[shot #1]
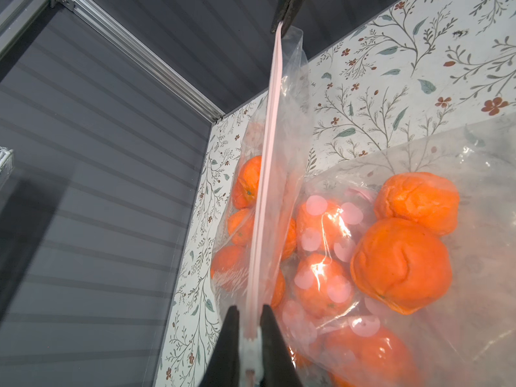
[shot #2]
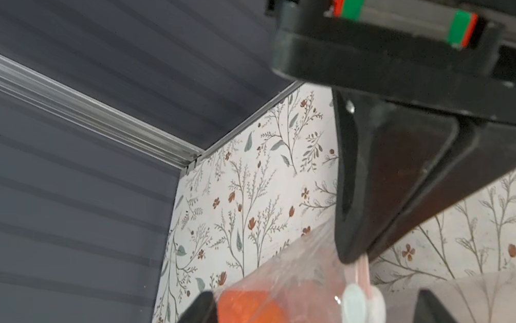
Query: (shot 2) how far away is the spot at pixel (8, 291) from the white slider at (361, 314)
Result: 0.547 metres
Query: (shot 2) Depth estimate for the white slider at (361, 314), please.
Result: 0.116 metres
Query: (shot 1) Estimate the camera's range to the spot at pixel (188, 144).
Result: 0.661 metres
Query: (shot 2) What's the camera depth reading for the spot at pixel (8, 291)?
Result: 0.527 metres
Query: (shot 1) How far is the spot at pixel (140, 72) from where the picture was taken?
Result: 0.579 metres
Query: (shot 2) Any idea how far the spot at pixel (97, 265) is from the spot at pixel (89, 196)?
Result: 0.104 metres
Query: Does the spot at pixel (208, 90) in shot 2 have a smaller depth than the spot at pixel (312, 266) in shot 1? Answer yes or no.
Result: No
